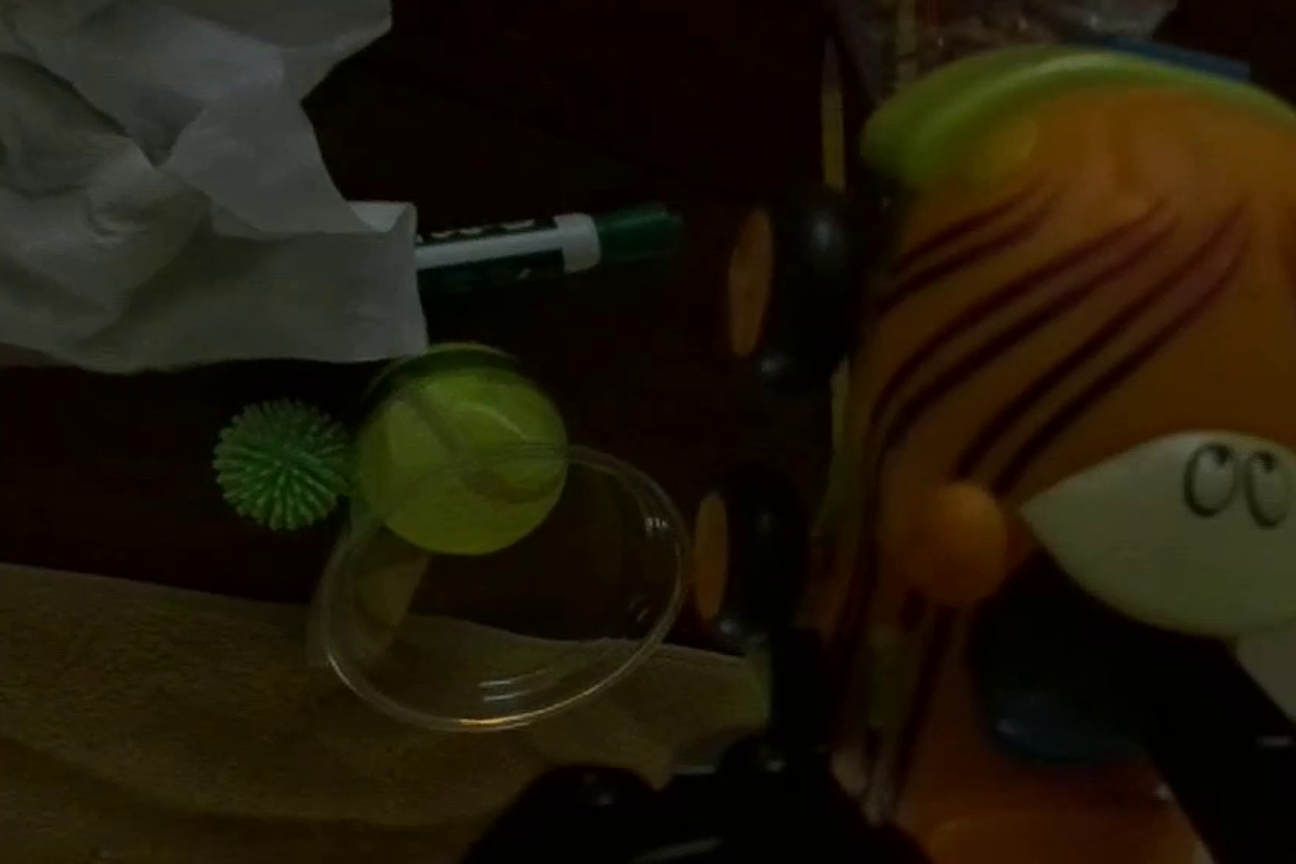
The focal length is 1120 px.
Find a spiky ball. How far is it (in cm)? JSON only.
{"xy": [284, 464], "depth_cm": 32.9}
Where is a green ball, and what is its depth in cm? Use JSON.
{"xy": [466, 469], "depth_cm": 31.3}
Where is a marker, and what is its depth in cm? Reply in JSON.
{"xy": [513, 252], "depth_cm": 33.0}
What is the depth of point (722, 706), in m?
0.51
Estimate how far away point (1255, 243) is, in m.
0.13
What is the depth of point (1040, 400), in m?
0.13
